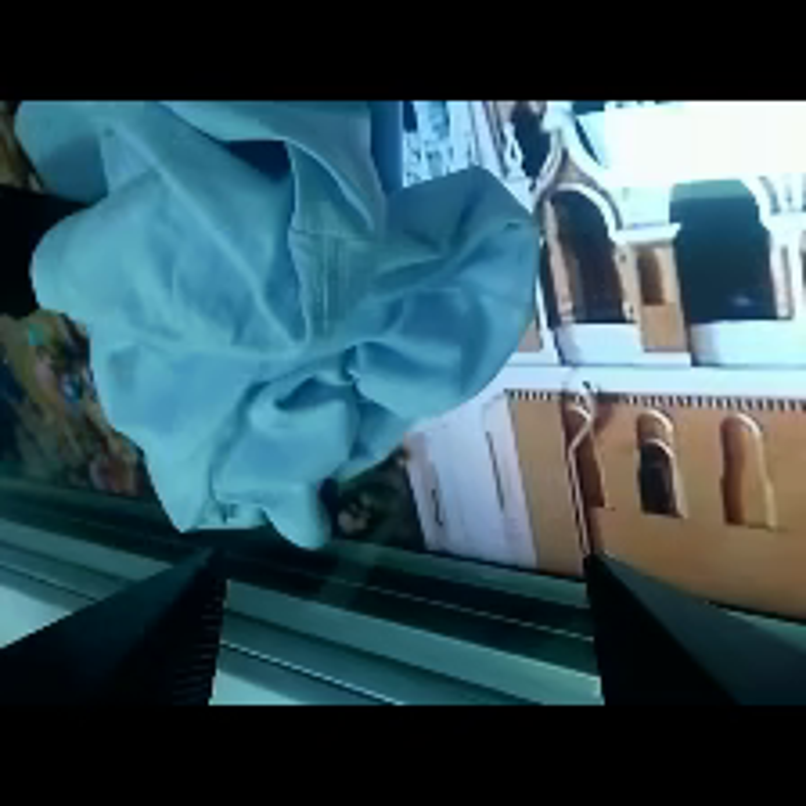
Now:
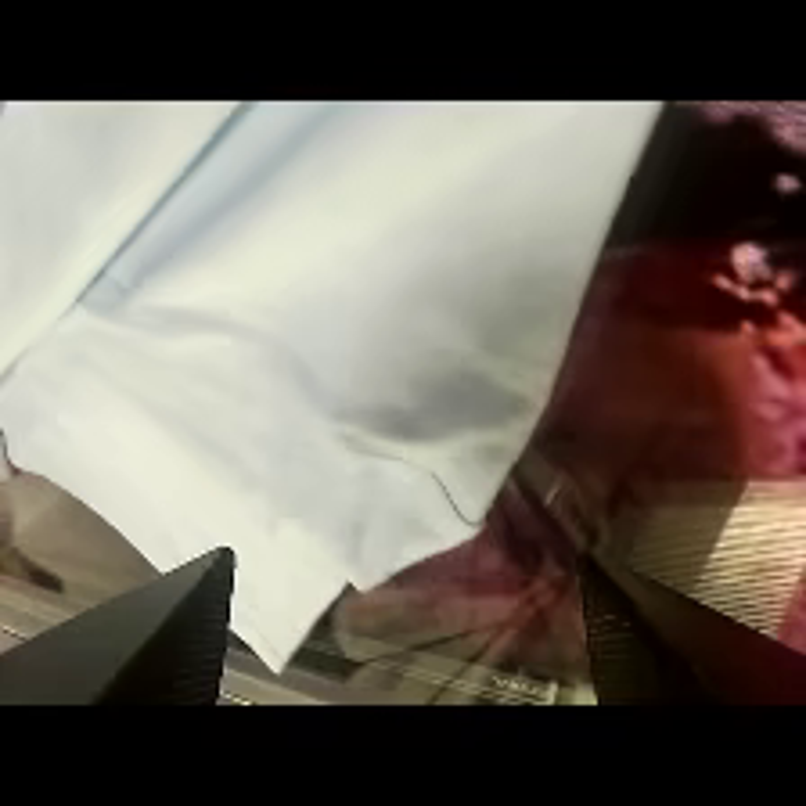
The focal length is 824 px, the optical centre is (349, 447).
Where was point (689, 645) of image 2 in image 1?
on the gripper
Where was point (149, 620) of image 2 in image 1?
on the gripper
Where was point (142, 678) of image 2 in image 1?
on the gripper
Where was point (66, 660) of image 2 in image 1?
on the gripper
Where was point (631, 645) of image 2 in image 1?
on the gripper
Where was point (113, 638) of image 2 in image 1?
on the gripper
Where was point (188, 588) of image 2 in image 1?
on the gripper
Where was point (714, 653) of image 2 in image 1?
on the gripper
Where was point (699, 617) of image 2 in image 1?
on the gripper
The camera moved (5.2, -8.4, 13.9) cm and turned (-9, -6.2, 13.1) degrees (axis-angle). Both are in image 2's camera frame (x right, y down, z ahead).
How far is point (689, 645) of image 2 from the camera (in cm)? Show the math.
Same point in image 1: it moves with the camera, so can't triangulate
Estimated depth ≈ 11.8 cm
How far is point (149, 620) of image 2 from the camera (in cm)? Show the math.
Same point in image 1: it moves with the camera, so can't triangulate
Estimated depth ≈ 12.5 cm
